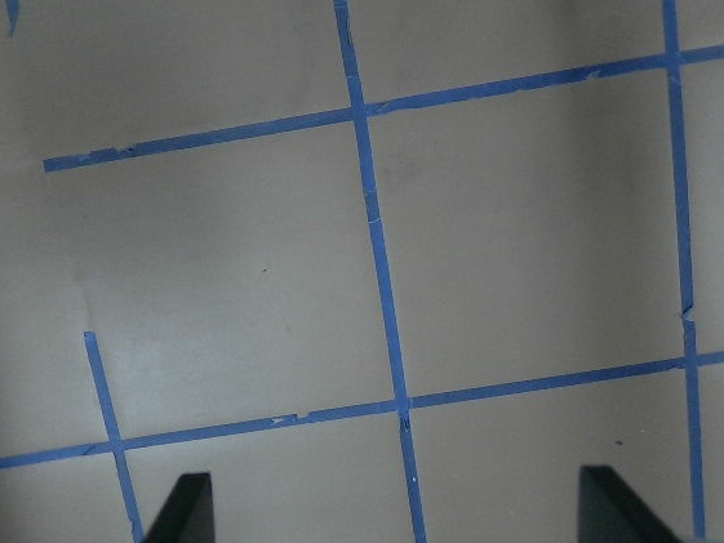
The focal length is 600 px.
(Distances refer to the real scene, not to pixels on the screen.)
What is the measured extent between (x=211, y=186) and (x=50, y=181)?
0.416ft

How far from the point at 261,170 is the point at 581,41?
26.0cm

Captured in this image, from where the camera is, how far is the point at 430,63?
452mm

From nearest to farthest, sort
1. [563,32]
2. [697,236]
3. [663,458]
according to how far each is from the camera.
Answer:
[563,32], [697,236], [663,458]

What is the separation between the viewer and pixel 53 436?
509 millimetres

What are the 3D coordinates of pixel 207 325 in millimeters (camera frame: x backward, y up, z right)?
(-491, -45, -127)

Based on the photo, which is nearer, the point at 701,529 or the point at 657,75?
the point at 657,75

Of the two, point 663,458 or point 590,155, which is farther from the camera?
point 663,458

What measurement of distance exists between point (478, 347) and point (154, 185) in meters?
0.291

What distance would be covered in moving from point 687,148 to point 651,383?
0.191 meters

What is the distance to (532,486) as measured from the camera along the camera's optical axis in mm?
520

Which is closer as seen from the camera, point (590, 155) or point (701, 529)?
point (590, 155)

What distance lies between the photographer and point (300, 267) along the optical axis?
48.2 cm

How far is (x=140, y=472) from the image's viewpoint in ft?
1.692

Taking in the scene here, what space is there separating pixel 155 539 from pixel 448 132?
397 mm

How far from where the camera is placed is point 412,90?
1.496ft

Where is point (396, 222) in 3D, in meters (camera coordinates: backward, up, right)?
(-0.476, 0.039, 0.028)

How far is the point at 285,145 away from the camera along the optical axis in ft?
1.521

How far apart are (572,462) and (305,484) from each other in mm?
229

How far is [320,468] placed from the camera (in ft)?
1.694

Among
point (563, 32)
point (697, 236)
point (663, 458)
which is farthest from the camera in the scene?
point (663, 458)

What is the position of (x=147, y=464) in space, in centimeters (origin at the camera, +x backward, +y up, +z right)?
(-51.4, -16.7, -18.5)

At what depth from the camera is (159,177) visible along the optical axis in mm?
467
